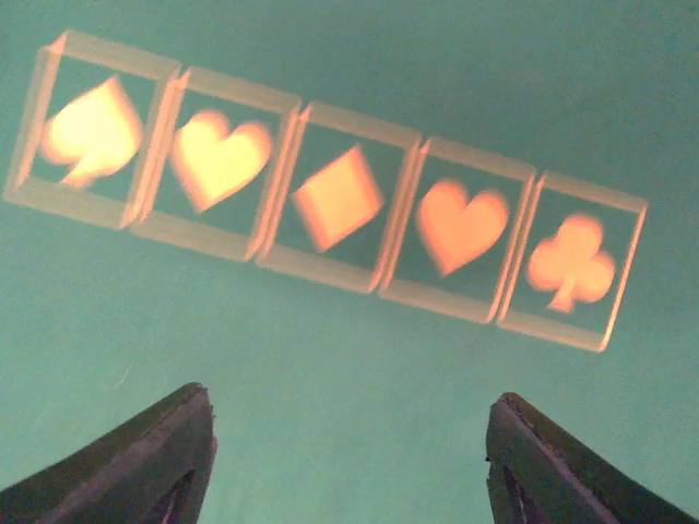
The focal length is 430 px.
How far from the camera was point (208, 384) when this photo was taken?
8.8 cm

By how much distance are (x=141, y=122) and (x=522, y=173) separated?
13.9 cm

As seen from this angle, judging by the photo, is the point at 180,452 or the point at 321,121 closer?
the point at 180,452

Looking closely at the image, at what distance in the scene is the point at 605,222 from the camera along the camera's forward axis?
0.523ft

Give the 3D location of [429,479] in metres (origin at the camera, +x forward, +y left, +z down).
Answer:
(0.160, -0.030, 0.082)

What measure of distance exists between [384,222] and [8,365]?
0.145 m

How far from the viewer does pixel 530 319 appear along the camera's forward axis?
16.0cm

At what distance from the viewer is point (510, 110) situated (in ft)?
0.513

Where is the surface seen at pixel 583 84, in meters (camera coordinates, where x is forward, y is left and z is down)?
(0.157, -0.087, -0.066)

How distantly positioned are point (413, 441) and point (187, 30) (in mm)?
171

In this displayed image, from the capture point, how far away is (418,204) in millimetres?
156

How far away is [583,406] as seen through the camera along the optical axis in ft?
0.531

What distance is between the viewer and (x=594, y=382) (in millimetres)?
162

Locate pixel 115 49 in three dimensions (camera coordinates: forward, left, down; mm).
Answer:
(150, 83, -75)

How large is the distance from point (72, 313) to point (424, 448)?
138 millimetres

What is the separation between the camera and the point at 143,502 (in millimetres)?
66

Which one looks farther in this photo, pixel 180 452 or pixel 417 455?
pixel 417 455

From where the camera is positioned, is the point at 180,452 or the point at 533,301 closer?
the point at 180,452

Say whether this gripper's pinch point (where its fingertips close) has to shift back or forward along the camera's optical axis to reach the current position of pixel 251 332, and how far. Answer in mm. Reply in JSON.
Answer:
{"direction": "forward", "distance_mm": 60}

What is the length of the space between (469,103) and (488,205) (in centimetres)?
3.8

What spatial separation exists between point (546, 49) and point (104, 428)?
21.4 cm

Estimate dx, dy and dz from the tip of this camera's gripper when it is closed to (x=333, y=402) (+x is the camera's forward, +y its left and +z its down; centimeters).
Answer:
(6.2, 0.7, 1.8)

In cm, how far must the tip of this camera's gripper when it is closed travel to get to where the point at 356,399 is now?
6.5

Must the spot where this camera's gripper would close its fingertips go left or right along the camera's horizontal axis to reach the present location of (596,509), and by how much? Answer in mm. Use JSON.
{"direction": "right", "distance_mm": 29}

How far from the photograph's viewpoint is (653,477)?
164 millimetres
